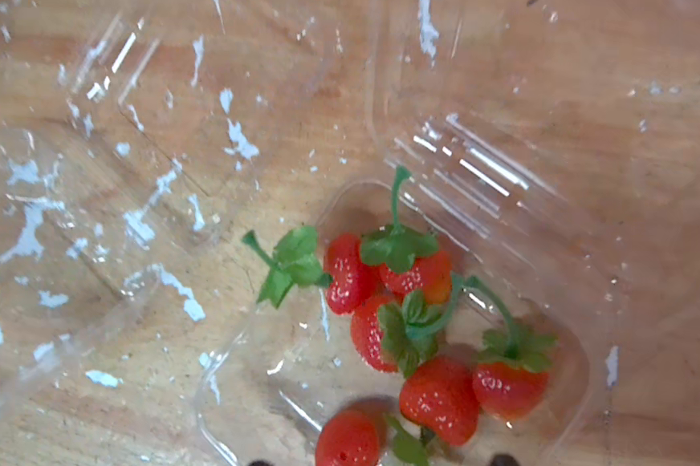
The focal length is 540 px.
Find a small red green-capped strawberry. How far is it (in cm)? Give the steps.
Location: (355, 278)
Edge pixels: (329, 246), (361, 304)
Span in pixels = sqrt((361 - 329)**2 + (304 - 246)**2) = 66 px
Real span ~ 2.2 cm
Depth = focal length * real span / span in pixels = 540 * 2.2 / 66 = 18.0 cm
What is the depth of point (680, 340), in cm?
18.3
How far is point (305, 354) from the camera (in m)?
0.20
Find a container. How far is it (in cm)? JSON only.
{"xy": [628, 135], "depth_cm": 20.0}
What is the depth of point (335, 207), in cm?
21.4
